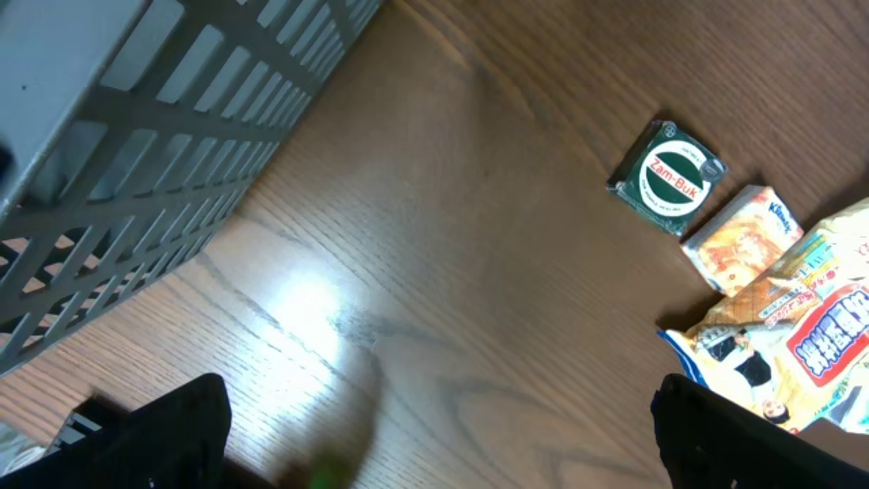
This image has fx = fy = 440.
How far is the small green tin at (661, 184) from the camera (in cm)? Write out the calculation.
Physical size ≈ 6.5 cm
Opposite edges: (640, 213), (695, 140)
Size in pixels = √((695 - 640)² + (213 - 140)²) = 91 px
Depth = focal length × physical size / size in pixels = 440 × 6.5 / 91 = 31.4 cm
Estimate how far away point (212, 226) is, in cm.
27.7
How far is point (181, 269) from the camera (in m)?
0.345
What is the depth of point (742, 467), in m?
0.065
